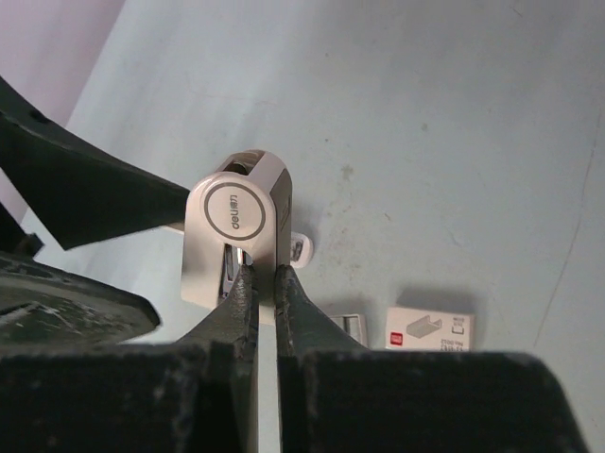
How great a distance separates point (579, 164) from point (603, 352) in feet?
0.381

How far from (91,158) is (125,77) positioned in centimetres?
46.9

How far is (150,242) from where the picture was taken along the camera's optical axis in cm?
45.3

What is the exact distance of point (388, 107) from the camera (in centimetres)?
35.2

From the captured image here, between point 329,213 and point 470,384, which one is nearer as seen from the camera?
point 470,384

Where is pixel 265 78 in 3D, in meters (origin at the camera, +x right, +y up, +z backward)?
(-0.040, 0.158, -0.431)

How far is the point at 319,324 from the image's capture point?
92 millimetres

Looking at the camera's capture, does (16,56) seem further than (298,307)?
Yes

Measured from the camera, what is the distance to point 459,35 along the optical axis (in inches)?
13.27

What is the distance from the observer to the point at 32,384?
1.22 inches

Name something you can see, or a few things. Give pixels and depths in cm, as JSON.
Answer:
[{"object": "stapler", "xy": [236, 235], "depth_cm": 13.5}]

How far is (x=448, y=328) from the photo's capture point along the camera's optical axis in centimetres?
27.0

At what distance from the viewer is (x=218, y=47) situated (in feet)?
1.580

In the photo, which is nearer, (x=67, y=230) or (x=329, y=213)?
(x=67, y=230)

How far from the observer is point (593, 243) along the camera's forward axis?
26.0 cm

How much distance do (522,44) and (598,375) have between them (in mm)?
230

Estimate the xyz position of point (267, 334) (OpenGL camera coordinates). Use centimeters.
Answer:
(-3.1, -9.3, -34.9)

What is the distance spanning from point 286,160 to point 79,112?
0.416 meters
